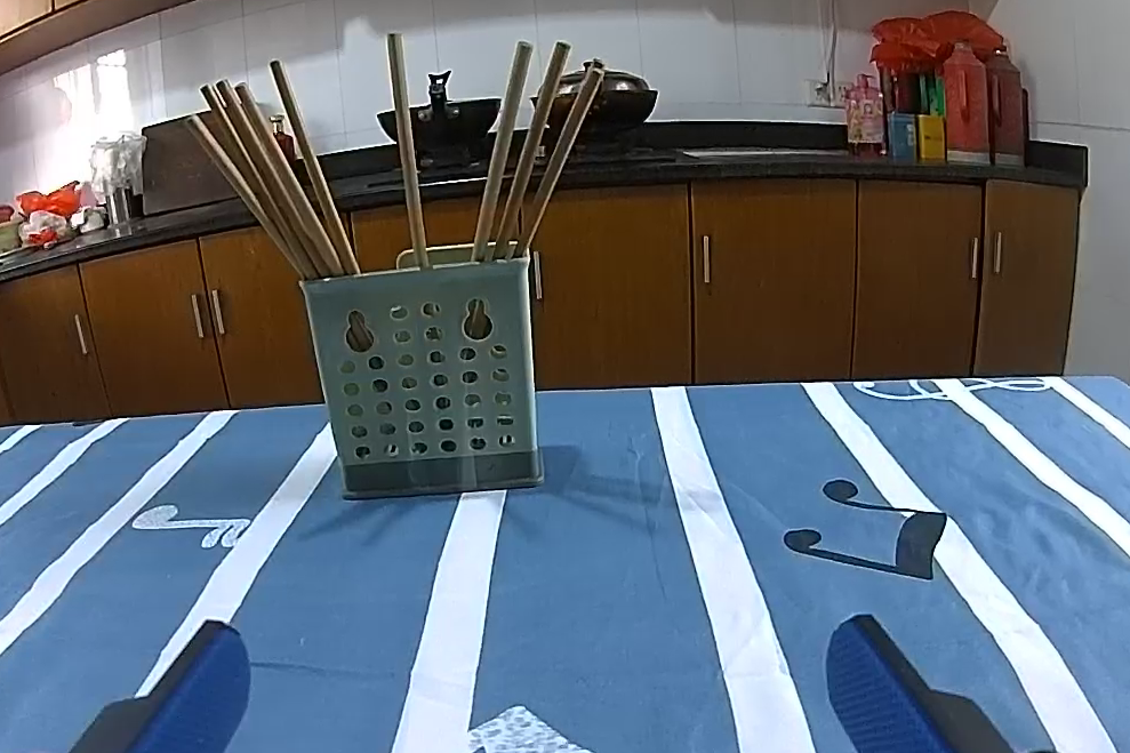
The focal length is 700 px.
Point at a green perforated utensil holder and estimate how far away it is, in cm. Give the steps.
Pixel: (425, 355)
Opposite edges: (320, 378), (532, 364)
Size in pixels = √((532 − 320)² + (378 − 364)²) = 212 px
True size ≈ 12.8 cm
Distance = focal length × true size / size in pixels = 700 × 12.8 / 212 = 42.3 cm
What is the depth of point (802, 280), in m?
1.55
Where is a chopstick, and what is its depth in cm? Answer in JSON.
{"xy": [571, 123], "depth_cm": 34.2}
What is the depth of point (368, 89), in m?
1.87
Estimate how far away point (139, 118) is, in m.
1.86
